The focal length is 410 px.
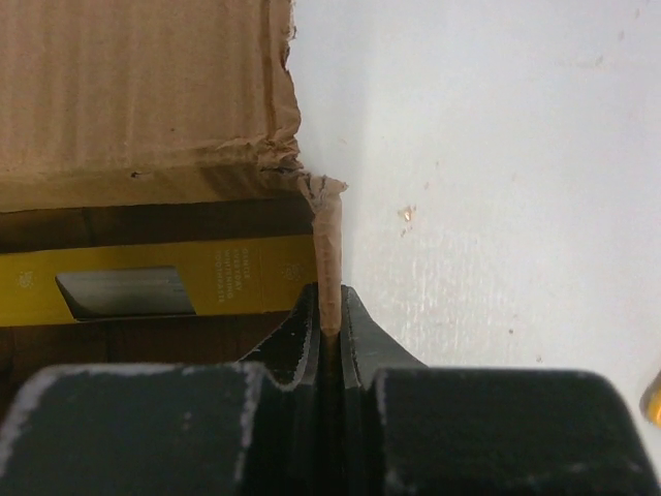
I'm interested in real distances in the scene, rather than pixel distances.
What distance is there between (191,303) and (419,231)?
13.8 cm

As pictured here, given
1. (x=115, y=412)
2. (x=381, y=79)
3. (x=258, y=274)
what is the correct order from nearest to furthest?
(x=115, y=412), (x=258, y=274), (x=381, y=79)

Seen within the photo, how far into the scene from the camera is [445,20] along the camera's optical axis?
0.241 m

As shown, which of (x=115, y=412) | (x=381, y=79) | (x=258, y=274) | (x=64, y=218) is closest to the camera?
(x=115, y=412)

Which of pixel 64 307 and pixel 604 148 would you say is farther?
pixel 604 148

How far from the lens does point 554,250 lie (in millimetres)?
251

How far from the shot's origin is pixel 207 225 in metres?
0.208

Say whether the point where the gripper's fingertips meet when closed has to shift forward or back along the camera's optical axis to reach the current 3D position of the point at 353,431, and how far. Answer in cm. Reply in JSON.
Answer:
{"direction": "back", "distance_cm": 9.7}

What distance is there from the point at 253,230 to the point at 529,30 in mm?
204

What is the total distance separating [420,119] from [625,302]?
0.176 meters

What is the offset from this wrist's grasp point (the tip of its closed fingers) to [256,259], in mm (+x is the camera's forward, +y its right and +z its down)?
(30, -31, -10)

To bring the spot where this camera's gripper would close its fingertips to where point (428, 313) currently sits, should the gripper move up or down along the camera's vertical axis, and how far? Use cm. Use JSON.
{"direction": "down", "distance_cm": 2.7}

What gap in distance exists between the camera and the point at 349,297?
0.129m

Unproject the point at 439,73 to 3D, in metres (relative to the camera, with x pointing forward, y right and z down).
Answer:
(0.243, 0.066, -0.101)

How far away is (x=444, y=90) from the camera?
9.57 inches

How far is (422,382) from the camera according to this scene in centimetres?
3.4

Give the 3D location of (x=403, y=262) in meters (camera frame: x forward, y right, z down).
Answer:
(0.248, 0.045, 0.012)

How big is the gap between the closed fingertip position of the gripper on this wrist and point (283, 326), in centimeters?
4.7

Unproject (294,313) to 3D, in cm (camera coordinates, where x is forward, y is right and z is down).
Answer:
(11.4, -1.0, 2.0)

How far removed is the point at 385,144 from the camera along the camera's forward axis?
24.4 centimetres

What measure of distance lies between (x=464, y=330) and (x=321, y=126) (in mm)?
153

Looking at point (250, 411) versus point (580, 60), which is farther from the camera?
point (580, 60)

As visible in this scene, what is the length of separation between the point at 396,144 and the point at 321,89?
0.180 feet

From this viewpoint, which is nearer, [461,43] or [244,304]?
[244,304]

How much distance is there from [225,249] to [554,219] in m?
0.199

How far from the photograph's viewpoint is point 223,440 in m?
0.031

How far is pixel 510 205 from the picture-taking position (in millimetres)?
248
